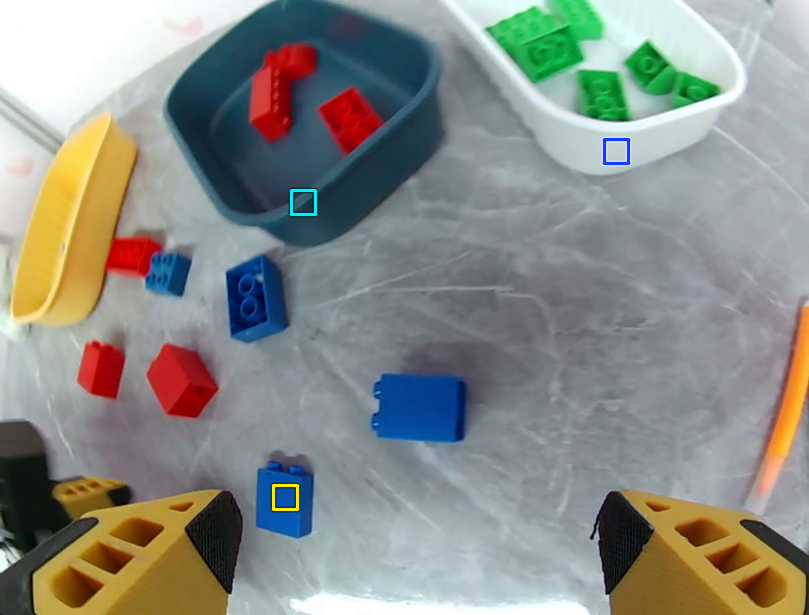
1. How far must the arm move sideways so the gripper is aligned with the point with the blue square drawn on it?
10.6 cm to the right
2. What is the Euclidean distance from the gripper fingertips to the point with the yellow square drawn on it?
About 16.1 cm
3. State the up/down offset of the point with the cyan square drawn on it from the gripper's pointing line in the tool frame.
3.8 cm up
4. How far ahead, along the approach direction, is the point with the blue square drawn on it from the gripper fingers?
About 16.0 cm
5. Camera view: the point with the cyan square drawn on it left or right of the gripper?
Left
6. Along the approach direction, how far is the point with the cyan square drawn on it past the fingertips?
About 15.1 cm
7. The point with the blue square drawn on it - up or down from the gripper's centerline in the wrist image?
Up
